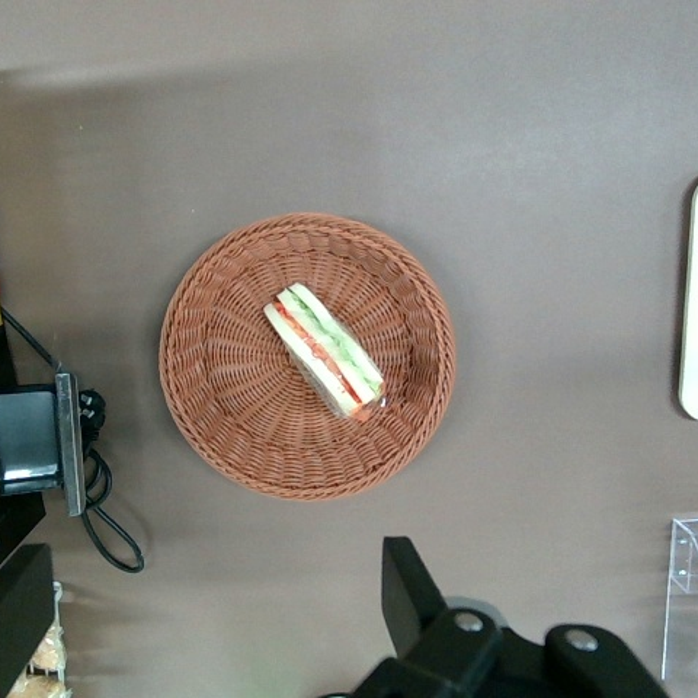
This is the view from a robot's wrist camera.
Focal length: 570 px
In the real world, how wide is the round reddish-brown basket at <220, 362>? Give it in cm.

About 29.3 centimeters

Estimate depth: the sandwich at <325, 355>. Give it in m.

About 0.510 meters

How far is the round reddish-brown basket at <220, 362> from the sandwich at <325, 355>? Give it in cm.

About 14.5 centimeters

